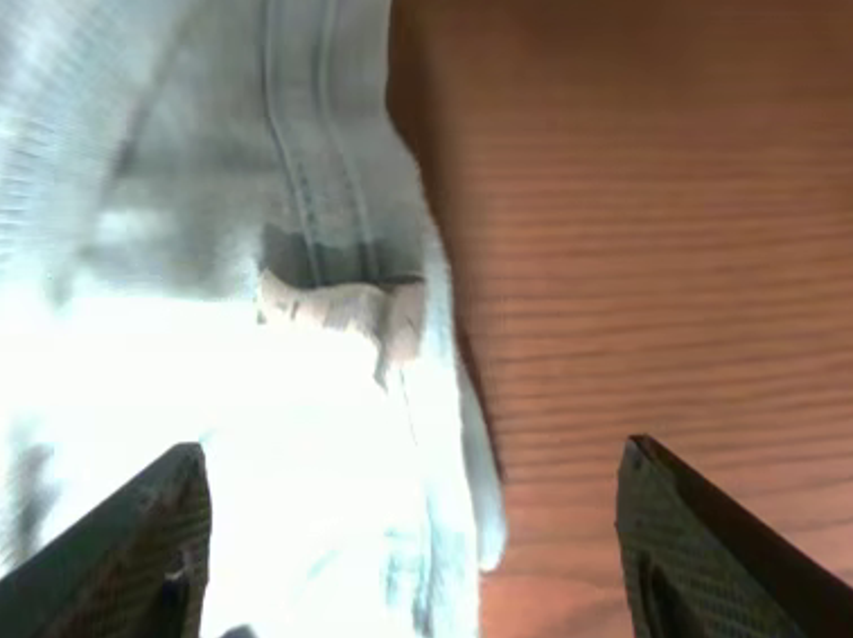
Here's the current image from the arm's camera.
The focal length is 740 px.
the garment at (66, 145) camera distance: 15.0 cm
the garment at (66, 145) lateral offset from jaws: Left by 7.1 cm
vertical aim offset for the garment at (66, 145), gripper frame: Up by 2.5 cm
